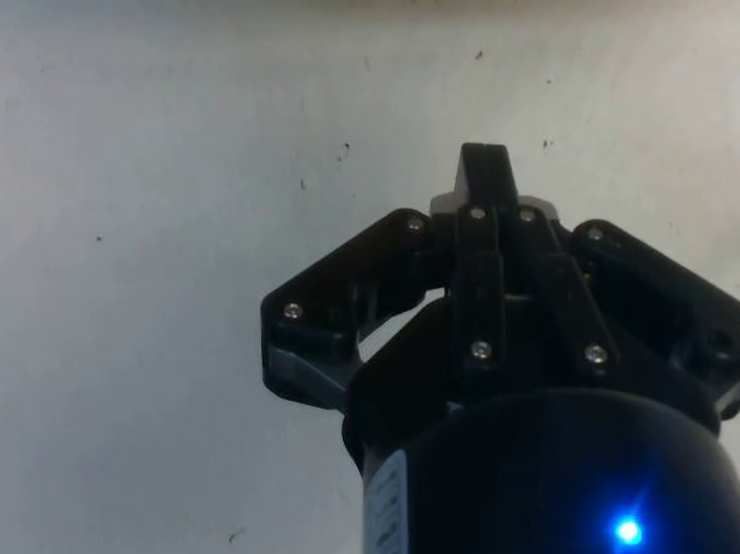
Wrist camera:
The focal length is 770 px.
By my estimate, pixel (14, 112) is 402 millimetres from the camera.
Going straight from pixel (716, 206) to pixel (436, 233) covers 286 millimetres.
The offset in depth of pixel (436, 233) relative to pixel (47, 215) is -243 millimetres.
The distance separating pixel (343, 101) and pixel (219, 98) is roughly 62 millimetres.
